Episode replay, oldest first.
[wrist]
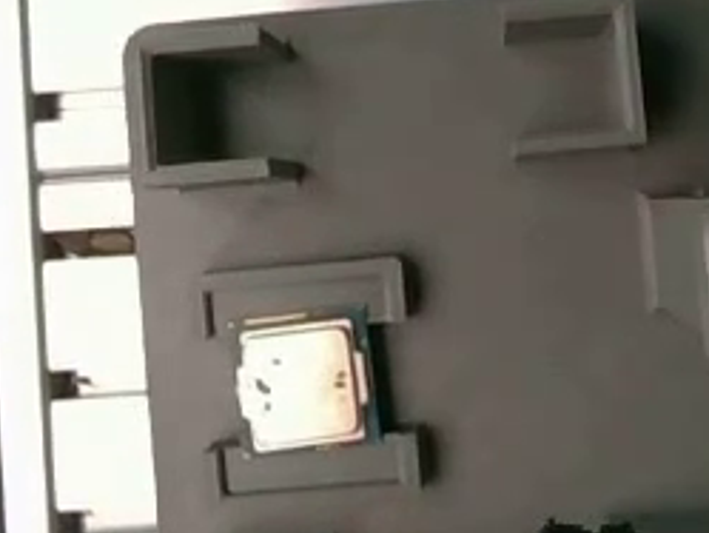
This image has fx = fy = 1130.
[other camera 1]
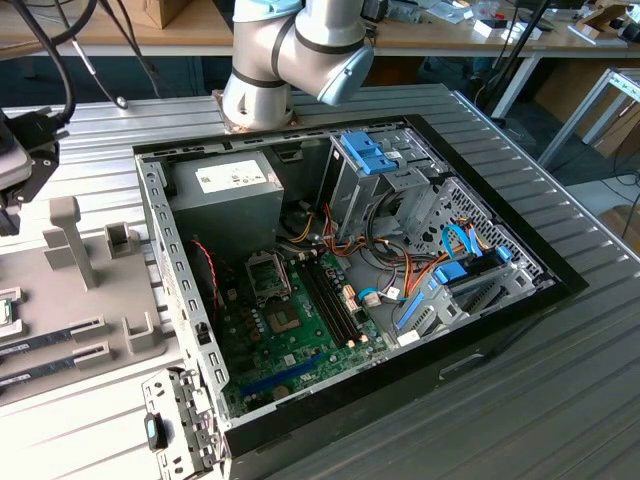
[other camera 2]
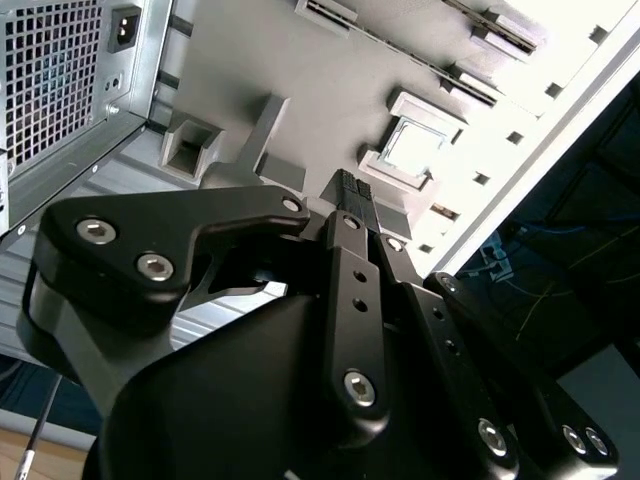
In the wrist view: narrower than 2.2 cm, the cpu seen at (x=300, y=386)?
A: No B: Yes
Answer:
A
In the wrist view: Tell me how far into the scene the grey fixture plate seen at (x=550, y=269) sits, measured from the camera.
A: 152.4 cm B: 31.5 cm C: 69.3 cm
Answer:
B
